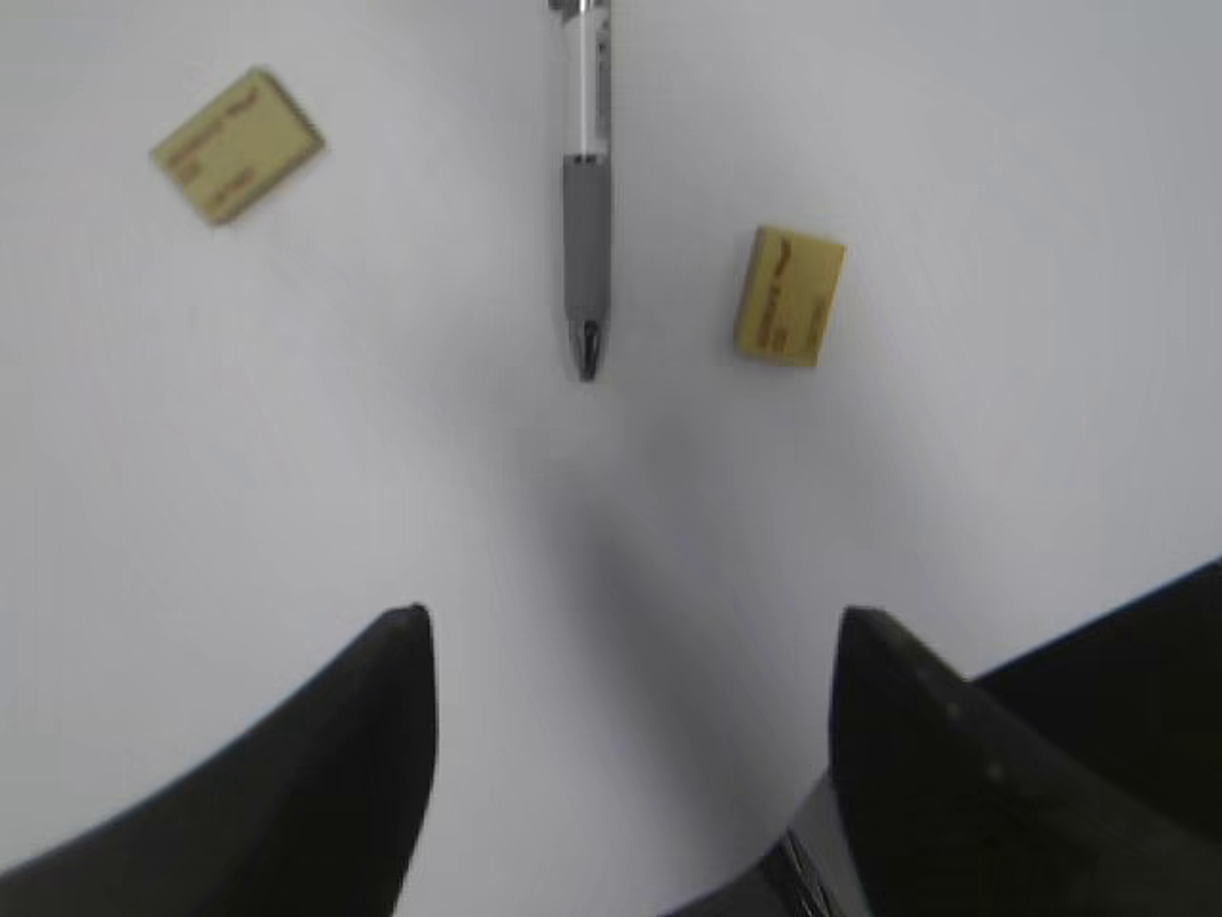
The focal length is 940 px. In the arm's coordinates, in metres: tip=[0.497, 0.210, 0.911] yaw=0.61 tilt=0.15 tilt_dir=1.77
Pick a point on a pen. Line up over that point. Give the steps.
Pen: pixel (587, 213)
Where the gripper would land: (595, 434)
Offset right in the image: about -0.003 m
Offset up in the image: about 0.059 m
Image right, in the arm's axes = (cos(yaw), sin(yaw)) = (cos(0.61), sin(0.61)) = (0.820, 0.573)
Image up, in the arm's axes = (-sin(yaw), cos(yaw)) = (-0.573, 0.820)
Move = offset right * image right + offset up * image up = -0.003 * (0.820, 0.573) + 0.059 * (-0.573, 0.820) = (-0.036, 0.047) m
New position = tip + move = (0.497, 0.210) + (-0.036, 0.047) = (0.461, 0.257) m
Distance to move = sqrt((-0.036)^2 + 0.047^2) = 0.059 m
Lined up to begin with (within 0.02 m)? 0.059 >= 0.02, so no
